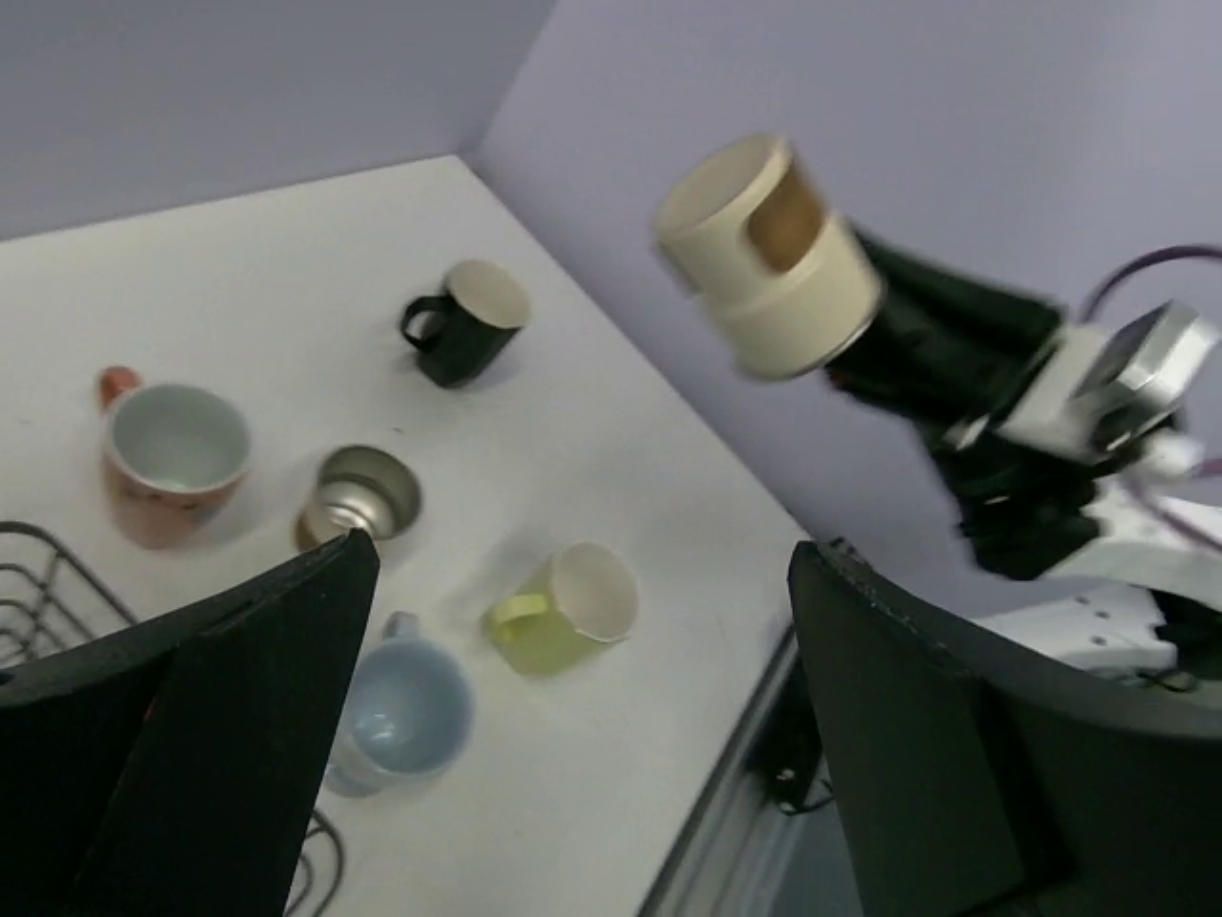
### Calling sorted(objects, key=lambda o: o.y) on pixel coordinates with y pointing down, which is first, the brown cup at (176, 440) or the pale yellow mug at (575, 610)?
The brown cup

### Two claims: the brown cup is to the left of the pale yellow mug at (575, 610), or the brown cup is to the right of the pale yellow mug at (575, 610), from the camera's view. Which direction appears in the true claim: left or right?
Left

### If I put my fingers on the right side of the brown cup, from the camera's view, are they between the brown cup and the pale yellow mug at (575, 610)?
Yes

